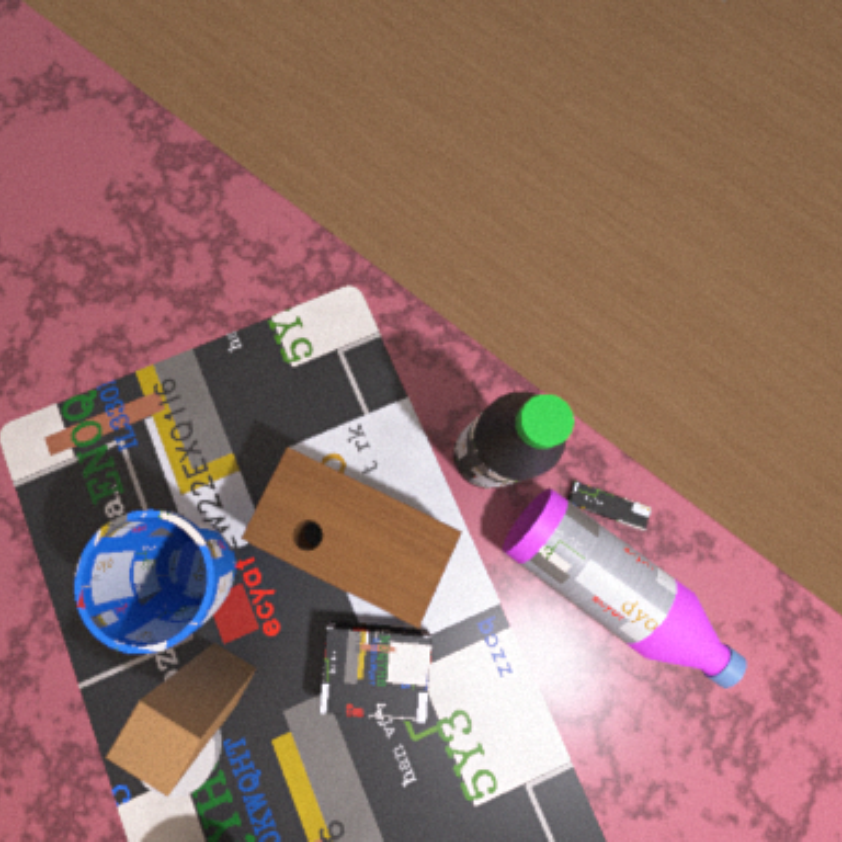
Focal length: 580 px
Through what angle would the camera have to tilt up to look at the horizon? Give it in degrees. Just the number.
79

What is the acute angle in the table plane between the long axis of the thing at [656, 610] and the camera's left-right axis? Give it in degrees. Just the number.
36

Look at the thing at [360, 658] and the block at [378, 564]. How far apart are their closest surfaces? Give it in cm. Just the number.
1.2

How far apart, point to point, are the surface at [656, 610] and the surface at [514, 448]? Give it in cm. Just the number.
18.8

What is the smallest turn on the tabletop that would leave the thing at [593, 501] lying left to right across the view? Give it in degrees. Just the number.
19

